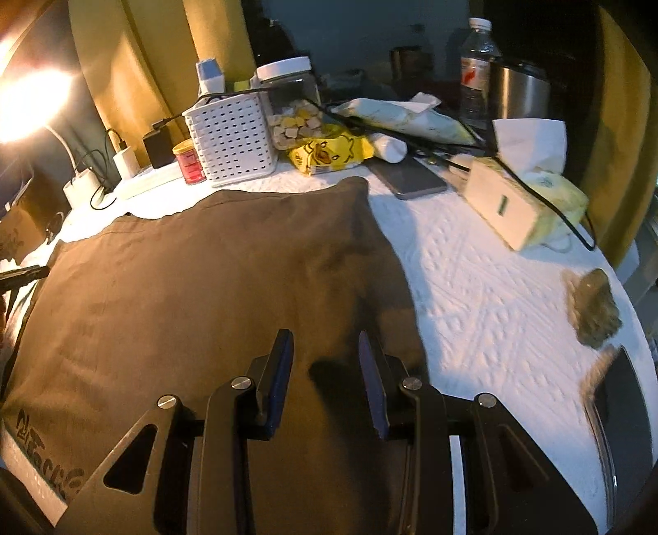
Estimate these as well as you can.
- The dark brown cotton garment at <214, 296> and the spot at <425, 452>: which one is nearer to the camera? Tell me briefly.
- Closer: the spot at <425, 452>
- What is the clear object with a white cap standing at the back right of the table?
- It is a plastic bottle with a label around it.
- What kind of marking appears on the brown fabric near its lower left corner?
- Dark printed lettering
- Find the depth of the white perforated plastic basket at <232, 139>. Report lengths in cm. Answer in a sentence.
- I'd estimate 26.1 centimeters.
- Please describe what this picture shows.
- A two-jawed gripper is positioned over a brown piece of fabric laid on a white-covered table, with a lit lamp and various household items arranged around the edge.
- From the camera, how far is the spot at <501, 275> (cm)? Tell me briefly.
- 16.4 centimeters.
